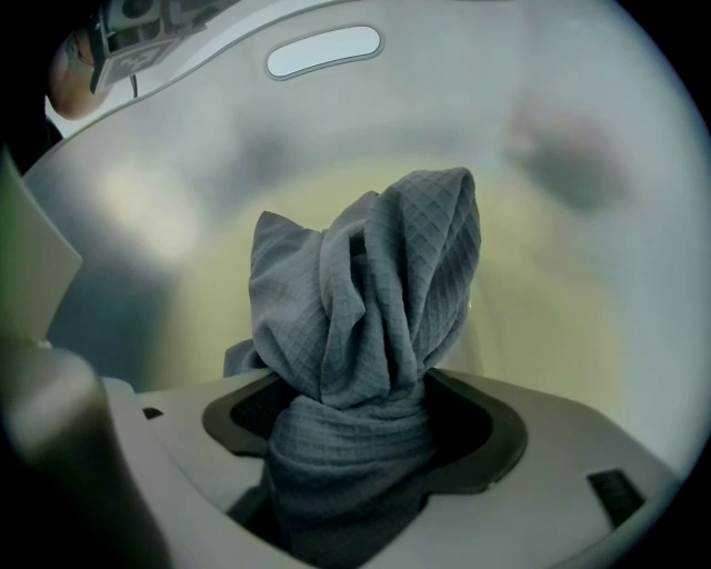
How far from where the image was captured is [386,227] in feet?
0.285

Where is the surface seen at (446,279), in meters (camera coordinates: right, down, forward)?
(0.054, -0.003, 0.095)

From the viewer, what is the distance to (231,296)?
10.30 inches

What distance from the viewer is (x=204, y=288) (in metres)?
0.270

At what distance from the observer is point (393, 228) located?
87mm

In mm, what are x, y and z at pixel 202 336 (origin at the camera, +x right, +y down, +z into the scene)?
(-282, 96, 238)

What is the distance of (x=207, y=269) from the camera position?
0.957 feet

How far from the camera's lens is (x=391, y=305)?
81 mm

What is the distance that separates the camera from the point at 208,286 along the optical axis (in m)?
0.272

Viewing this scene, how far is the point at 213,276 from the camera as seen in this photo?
0.923 feet

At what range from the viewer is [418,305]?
0.276 feet
